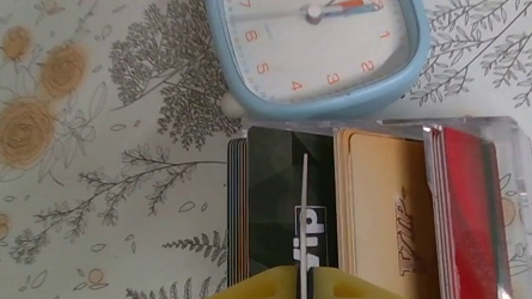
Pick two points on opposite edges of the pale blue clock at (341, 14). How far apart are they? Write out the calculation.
Physical size ≈ 8.9 cm
Edges: (213, 36), (419, 1)
Size in pixels = √((419 − 213)² + (36 − 1)²) = 209 px
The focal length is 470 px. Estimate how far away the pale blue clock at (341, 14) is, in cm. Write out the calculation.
Distance from the camera = focal length × physical size ÷ size in pixels = 470 × 8.9 ÷ 209 = 20.0 cm
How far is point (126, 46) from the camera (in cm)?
26.1
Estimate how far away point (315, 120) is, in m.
0.193
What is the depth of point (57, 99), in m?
0.261
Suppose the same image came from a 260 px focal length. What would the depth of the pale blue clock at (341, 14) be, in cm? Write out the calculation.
Distance from the camera = focal length × physical size ÷ size in pixels = 260 × 8.9 ÷ 209 = 11.1 cm
